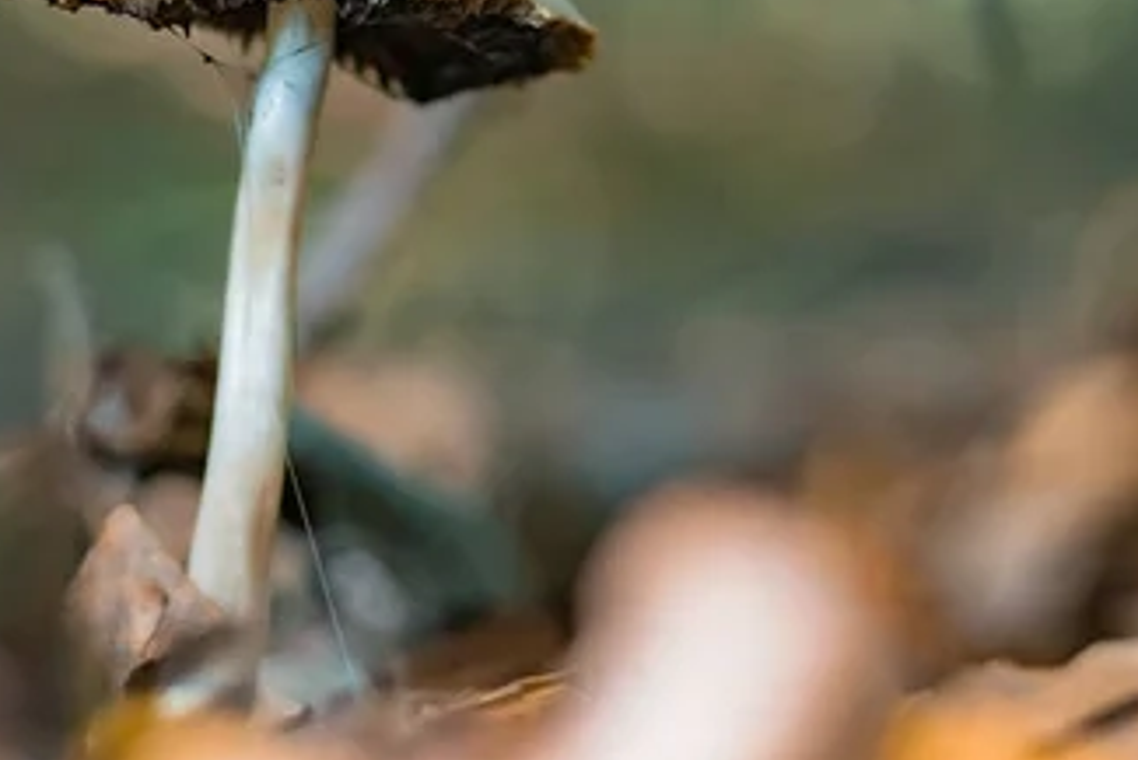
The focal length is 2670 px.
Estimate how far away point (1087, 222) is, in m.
0.28
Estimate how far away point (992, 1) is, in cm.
28.8
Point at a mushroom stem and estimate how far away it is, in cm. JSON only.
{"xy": [257, 330], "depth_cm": 20.9}
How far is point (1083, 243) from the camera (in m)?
0.28
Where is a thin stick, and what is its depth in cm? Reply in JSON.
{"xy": [439, 124], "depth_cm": 28.7}
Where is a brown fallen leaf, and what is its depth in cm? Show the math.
Location: (138, 607)
Edges: (103, 523), (169, 670)
Size in pixels = sqrt((169 - 103)**2 + (670 - 523)**2) = 161 px
Physical size ~ 1.0 cm
Depth = focal length * physical size / size in pixels = 2670 * 1.0 / 161 = 16.6 cm
